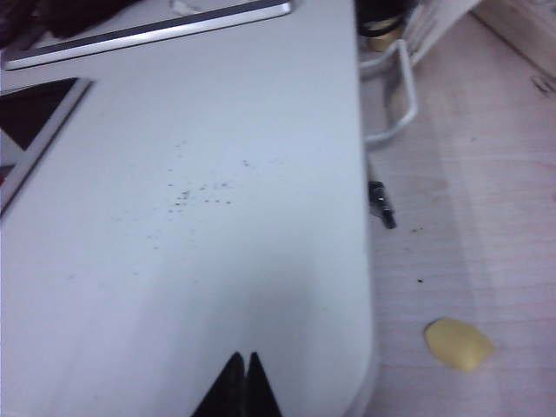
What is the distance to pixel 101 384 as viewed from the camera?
16.0 centimetres

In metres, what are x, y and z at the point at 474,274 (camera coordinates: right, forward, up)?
(0.102, 0.210, -0.036)

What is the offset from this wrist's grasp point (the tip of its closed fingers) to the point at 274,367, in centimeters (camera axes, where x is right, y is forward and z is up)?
(0.6, 5.1, -2.3)

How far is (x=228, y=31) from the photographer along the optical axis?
335 millimetres

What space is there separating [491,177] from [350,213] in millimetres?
119

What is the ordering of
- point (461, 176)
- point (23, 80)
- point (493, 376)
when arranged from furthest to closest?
1. point (23, 80)
2. point (461, 176)
3. point (493, 376)

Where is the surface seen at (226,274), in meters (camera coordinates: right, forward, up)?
(-0.026, 0.179, -0.031)

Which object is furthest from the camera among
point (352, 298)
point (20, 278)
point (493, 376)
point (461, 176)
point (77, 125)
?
point (77, 125)

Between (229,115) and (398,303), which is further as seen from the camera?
(229,115)

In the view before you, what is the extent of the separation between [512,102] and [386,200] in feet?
0.419

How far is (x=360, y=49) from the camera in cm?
37.0

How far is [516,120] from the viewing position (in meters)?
0.272

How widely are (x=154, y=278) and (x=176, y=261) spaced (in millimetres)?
13

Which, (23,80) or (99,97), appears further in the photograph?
(23,80)

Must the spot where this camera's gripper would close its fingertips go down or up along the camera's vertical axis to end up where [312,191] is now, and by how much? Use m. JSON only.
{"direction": "up", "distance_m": 0.045}

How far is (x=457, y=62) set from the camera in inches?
12.97

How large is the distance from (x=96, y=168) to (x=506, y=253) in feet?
0.819

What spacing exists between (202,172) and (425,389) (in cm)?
15.9

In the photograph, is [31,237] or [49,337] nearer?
[49,337]

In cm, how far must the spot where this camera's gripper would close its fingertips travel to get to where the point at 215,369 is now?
6.4

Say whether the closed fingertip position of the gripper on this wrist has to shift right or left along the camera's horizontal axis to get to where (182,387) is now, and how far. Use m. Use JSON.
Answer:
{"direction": "left", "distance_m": 0.030}

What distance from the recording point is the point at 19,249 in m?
0.224

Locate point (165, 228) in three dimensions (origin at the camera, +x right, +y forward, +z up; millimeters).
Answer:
(-62, 207, -11)

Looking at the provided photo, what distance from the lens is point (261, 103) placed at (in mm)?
257

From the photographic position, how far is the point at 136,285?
0.617 ft

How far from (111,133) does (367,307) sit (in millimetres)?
218

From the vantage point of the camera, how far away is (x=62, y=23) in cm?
40.7
